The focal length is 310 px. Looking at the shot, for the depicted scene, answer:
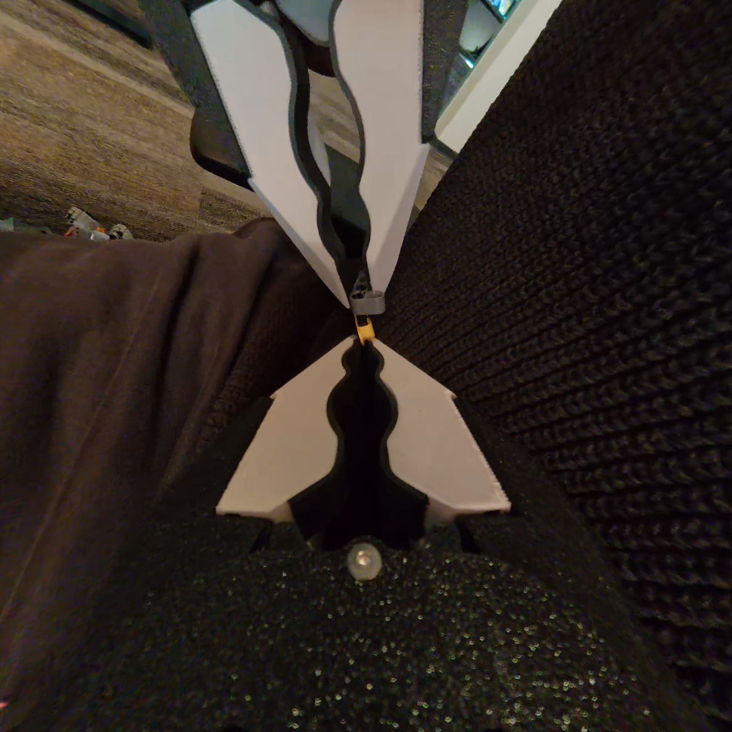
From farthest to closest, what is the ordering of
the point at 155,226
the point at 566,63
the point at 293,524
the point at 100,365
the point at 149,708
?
1. the point at 155,226
2. the point at 100,365
3. the point at 566,63
4. the point at 293,524
5. the point at 149,708

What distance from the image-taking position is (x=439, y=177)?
7.601 ft

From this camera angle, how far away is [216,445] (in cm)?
7.8

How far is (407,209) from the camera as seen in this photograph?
116 millimetres

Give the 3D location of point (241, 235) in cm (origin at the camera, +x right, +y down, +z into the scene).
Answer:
(-8.6, -9.0, 21.2)

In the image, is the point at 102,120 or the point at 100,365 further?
the point at 102,120

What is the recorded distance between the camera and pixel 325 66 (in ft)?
0.435

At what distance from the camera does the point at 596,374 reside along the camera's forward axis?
0.294 feet

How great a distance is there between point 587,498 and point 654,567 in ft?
0.060

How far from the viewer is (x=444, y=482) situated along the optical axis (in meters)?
0.070

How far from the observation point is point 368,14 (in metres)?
0.083

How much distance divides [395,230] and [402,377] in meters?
0.059

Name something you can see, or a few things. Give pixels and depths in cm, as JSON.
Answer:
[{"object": "small yellow pin", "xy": [365, 328], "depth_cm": 14.3}]

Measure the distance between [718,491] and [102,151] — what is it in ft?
4.349

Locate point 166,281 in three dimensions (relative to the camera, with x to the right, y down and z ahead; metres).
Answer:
(-0.107, -0.046, 0.166)

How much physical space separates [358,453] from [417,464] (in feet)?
0.239

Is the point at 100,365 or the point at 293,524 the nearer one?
the point at 293,524

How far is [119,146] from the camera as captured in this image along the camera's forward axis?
3.002ft
